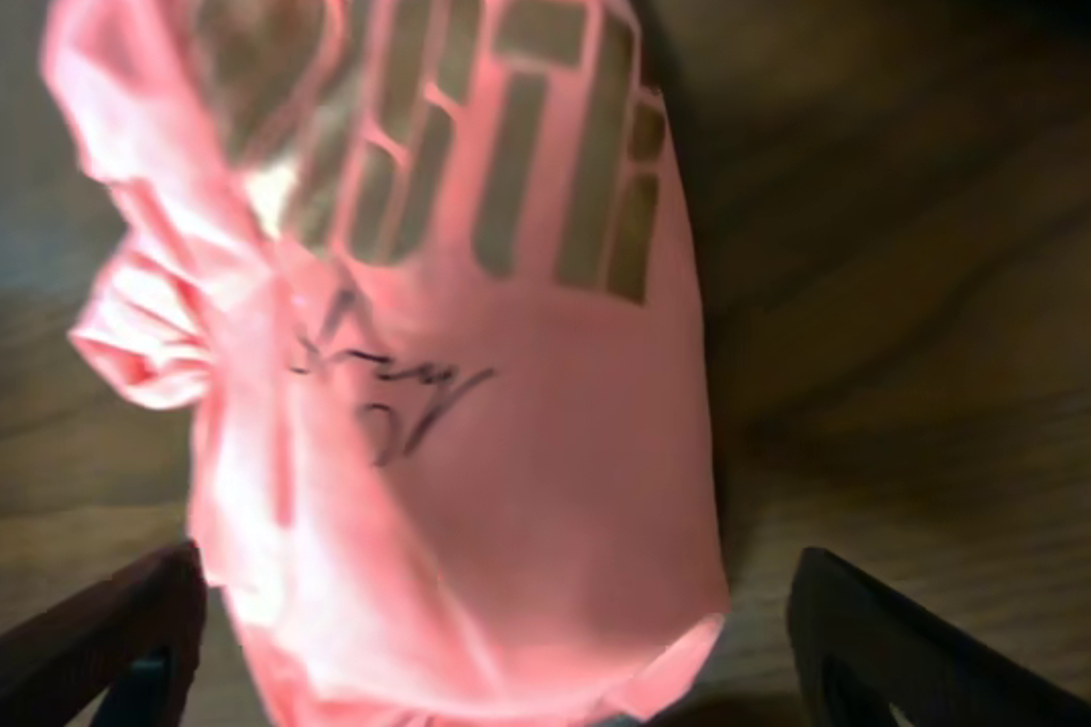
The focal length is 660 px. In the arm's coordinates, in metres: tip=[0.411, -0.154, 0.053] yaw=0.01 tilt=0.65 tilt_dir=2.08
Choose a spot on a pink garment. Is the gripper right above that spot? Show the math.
Pink garment: pixel (395, 282)
Going straight down, the gripper lands at: (533, 577)
Offset right in the picture ≈ -0.029 m
Offset up in the picture ≈ 0.054 m
Picture right, in the arm's axes = (cos(yaw), sin(yaw)) = (cos(0.01), sin(0.01)) = (1.000, 0.010)
Picture up, in the arm's axes = (-sin(yaw), cos(yaw)) = (-0.010, 1.000)
Move = offset right × picture right + offset up × picture up = -0.029 × (1.000, 0.010) + 0.054 × (-0.010, 1.000) = (-0.030, 0.054) m
Target = tip + move = (0.411, -0.154) + (-0.030, 0.054) = (0.381, -0.100) m
Length of the move = √((-0.030)² + 0.054²) = 0.062 m
Lined up (within 0.02 m)? 0.062 ≥ 0.02, so no
